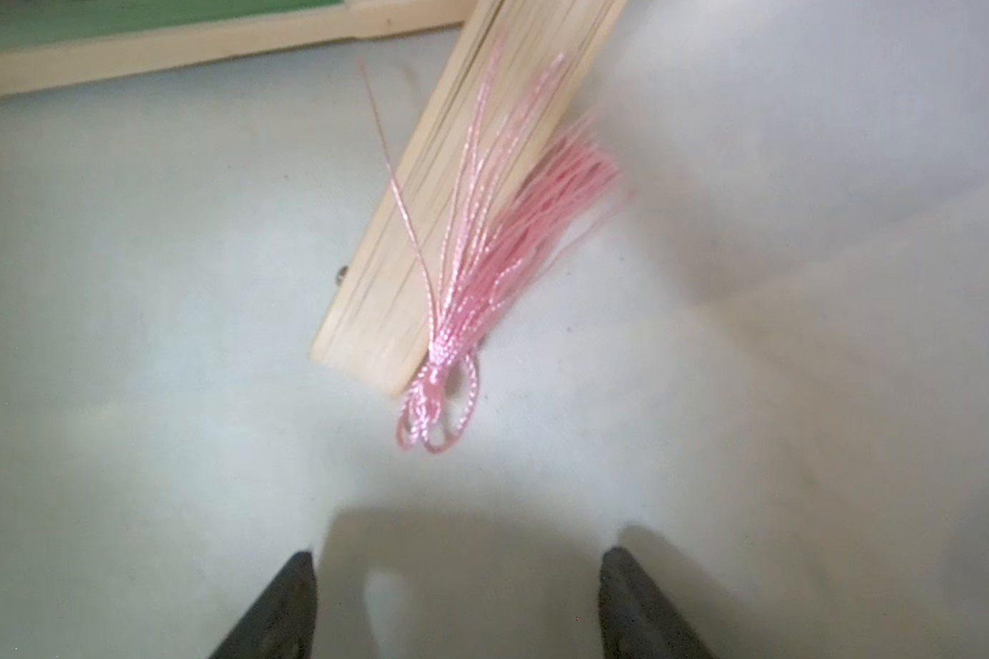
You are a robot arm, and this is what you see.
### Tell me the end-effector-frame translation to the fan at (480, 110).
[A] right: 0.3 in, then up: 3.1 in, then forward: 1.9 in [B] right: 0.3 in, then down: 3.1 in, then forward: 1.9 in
[A] right: 0.3 in, then up: 3.1 in, then forward: 1.9 in

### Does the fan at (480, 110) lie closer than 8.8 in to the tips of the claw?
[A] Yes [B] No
[A] Yes

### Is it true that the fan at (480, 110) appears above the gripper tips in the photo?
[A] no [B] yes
[B] yes

